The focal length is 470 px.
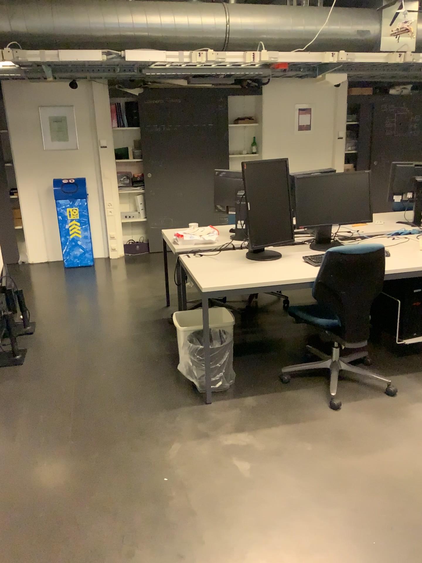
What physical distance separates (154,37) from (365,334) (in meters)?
3.16

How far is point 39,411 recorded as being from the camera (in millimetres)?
2744

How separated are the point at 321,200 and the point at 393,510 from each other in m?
1.97

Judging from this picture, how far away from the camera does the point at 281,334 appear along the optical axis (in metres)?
3.72

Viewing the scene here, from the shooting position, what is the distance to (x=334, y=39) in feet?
14.1

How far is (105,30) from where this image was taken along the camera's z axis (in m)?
4.04

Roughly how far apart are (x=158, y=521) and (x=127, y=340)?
6.09 feet

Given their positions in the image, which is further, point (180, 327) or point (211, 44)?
point (211, 44)

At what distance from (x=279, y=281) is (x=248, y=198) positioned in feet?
1.95

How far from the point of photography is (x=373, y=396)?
9.16ft

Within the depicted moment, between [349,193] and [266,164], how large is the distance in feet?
2.19

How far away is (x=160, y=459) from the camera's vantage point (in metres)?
2.30

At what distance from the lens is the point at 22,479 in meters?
2.19

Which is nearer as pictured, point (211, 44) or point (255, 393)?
point (255, 393)

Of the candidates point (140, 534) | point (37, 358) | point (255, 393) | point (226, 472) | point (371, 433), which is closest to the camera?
point (140, 534)

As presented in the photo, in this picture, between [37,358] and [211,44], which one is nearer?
[37,358]

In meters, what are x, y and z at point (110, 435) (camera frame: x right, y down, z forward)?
(-0.54, 0.86, 2.50)

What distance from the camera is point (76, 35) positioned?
4043 millimetres

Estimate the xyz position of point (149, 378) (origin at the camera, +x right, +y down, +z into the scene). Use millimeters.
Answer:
(-400, 679, 3084)

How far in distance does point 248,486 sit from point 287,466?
24 cm

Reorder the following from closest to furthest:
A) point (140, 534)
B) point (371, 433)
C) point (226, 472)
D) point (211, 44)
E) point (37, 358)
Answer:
point (140, 534) → point (226, 472) → point (371, 433) → point (37, 358) → point (211, 44)

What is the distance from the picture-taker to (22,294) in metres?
4.36

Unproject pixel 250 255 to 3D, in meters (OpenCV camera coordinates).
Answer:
(0.27, -0.13, 3.08)
